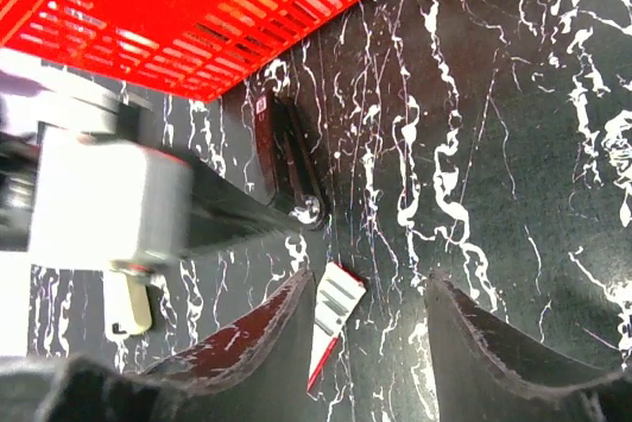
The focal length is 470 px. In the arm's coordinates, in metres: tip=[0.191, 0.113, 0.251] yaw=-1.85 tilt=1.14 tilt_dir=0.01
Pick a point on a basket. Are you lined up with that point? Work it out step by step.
Basket: at (171, 18)
Where the gripper would land if lowered straight down: (541, 300)
Offset right in the picture ≈ -0.271 m
Offset up in the picture ≈ 0.250 m
Picture right, in the arm's axes = (cos(yaw), sin(yaw)) = (cos(-1.85), sin(-1.85)) = (-0.276, -0.961)
Picture up, in the arm's axes = (-sin(yaw), cos(yaw)) = (0.961, -0.276)
Move = offset right × picture right + offset up × picture up = -0.271 × (-0.276, -0.961) + 0.250 × (0.961, -0.276) = (0.315, 0.191) m
Goal = tip + move = (0.191, 0.113) + (0.315, 0.191) = (0.506, 0.304) m
Length of the move = √(0.315² + 0.191²) = 0.368 m
Lined up (within 0.02 m)? 0.368 ≥ 0.02, so no
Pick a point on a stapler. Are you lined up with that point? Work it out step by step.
Stapler: at (284, 155)
Where the gripper would land if lowered straight down: (541, 300)
Offset right in the picture ≈ -0.218 m
Offset up in the picture ≈ 0.139 m
Picture right, in the arm's axes = (cos(yaw), sin(yaw)) = (cos(-1.85), sin(-1.85)) = (-0.276, -0.961)
Picture up, in the arm's axes = (-sin(yaw), cos(yaw)) = (0.961, -0.276)
Move = offset right × picture right + offset up × picture up = -0.218 × (-0.276, -0.961) + 0.139 × (0.961, -0.276) = (0.194, 0.171) m
Goal = tip + move = (0.191, 0.113) + (0.194, 0.171) = (0.385, 0.284) m
Length of the move = √(0.194² + 0.171²) = 0.259 m
Lined up (within 0.02 m)? 0.259 ≥ 0.02, so no
